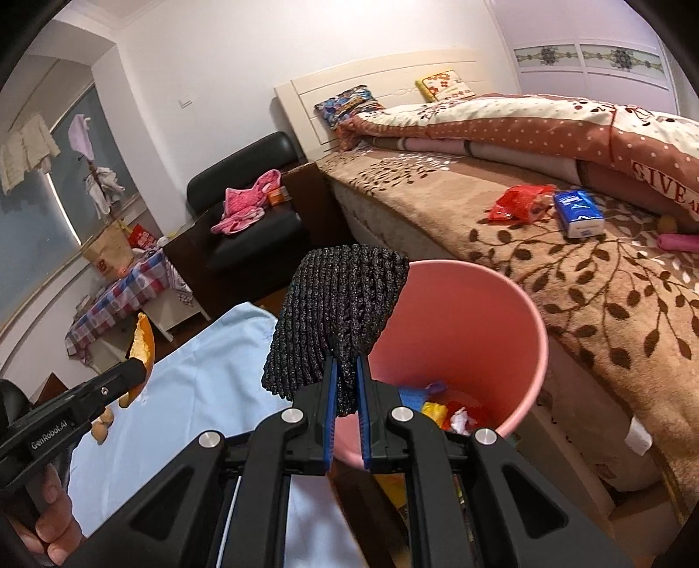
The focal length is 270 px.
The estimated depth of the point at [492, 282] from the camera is 0.23m.
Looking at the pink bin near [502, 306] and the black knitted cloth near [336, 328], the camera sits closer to the black knitted cloth.
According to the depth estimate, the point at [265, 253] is 1.27m from the camera.
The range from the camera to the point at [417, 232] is 0.51m.
